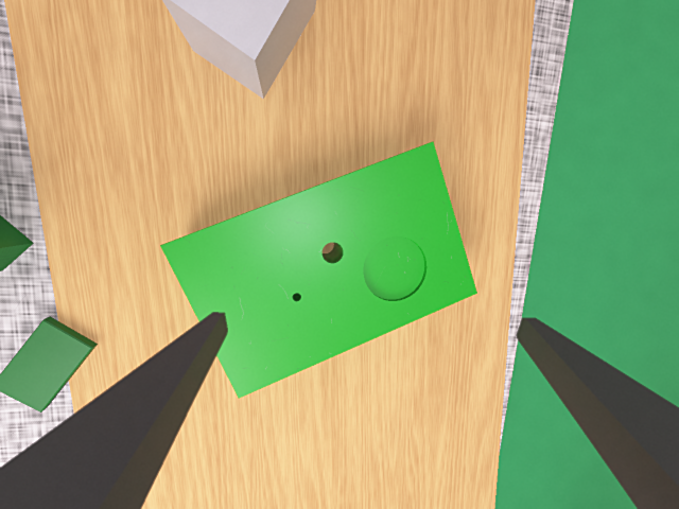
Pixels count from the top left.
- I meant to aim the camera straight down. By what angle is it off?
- 13 degrees
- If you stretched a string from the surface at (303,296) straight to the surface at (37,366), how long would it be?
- 21cm
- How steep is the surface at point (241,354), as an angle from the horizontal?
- 0 degrees
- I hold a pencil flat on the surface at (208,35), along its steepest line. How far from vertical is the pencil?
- 0 degrees
